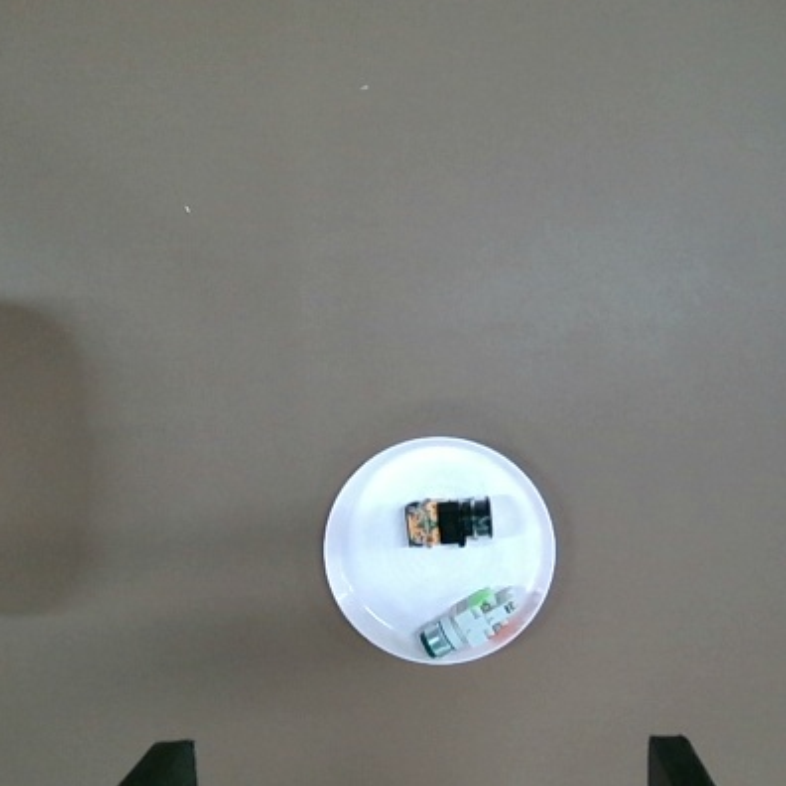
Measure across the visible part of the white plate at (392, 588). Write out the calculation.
Real size ≈ 18.5 cm
Edges: (324, 550), (554, 550)
Apparent size = 554 − 324 = 230 px
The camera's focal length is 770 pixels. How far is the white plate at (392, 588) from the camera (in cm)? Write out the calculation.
Distance = focal length × real size / apparent size = 770 × 18.5 / 230 = 61.9 cm
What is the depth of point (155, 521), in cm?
62.9
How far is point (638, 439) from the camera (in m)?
0.621
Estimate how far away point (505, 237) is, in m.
0.604
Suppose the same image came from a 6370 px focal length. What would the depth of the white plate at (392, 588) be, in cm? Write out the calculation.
Distance = focal length × real size / apparent size = 6370 × 18.5 / 230 = 512.4 cm
